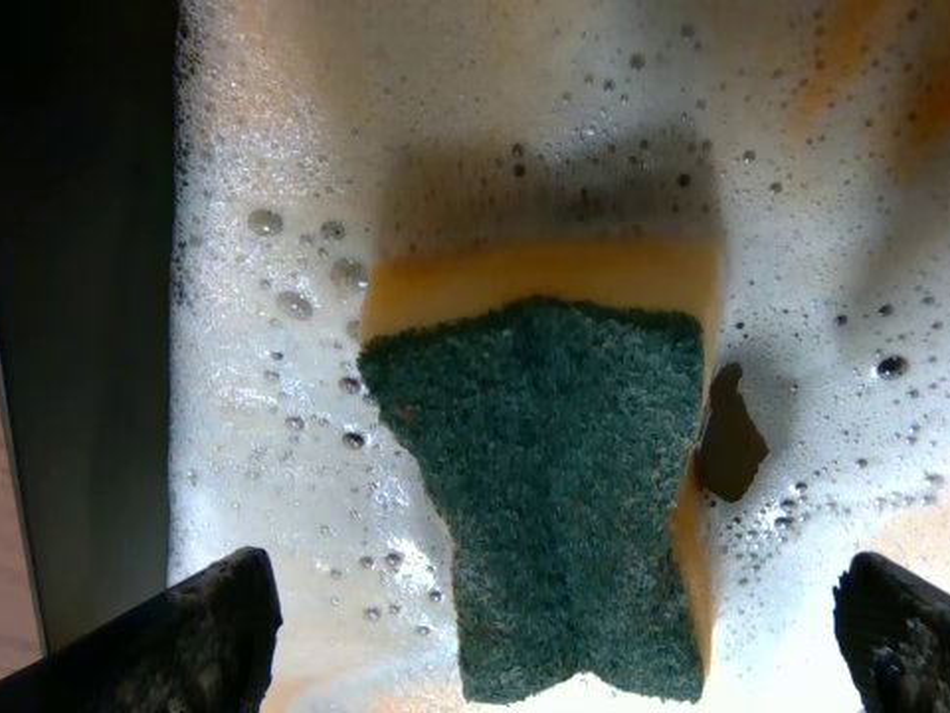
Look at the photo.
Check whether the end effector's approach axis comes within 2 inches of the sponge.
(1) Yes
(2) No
(1)
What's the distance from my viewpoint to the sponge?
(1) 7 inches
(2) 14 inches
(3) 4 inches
(3)
